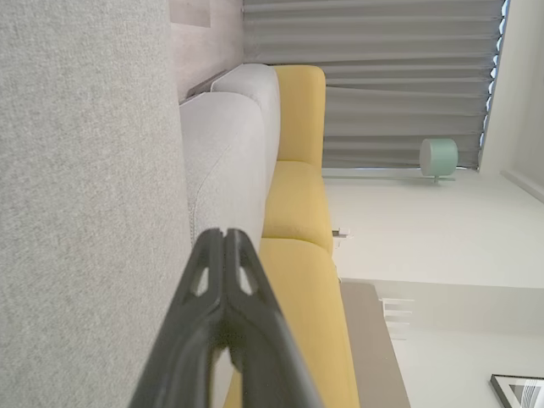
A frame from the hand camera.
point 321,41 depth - 356 cm.
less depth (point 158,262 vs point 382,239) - Point 158,262.
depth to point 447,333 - 218 cm.
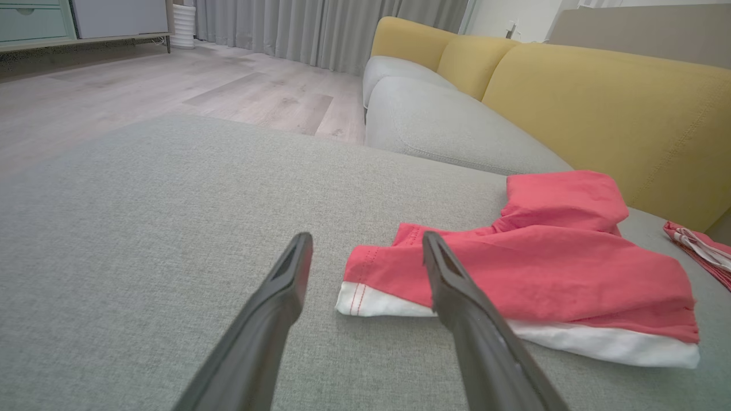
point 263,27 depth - 331 cm.
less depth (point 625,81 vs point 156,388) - Point 156,388.
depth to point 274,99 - 192 cm.
